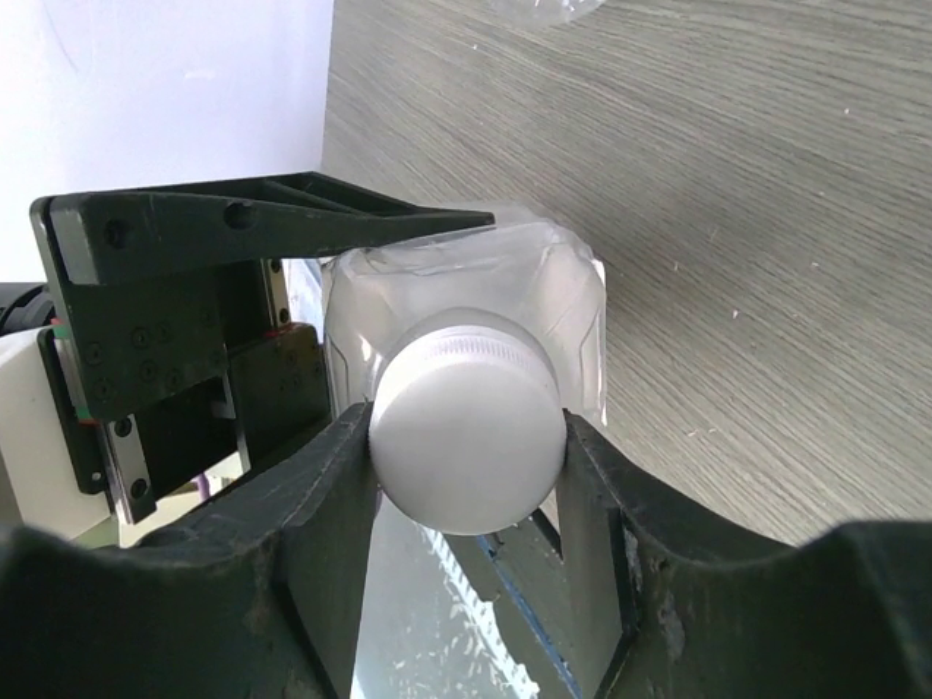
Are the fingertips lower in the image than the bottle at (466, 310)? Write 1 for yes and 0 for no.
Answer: 1.
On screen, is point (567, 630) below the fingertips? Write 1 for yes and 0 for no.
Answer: 1.
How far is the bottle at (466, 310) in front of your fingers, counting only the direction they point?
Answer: Close to 1.1 in.
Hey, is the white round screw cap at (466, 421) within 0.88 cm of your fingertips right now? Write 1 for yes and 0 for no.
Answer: 0
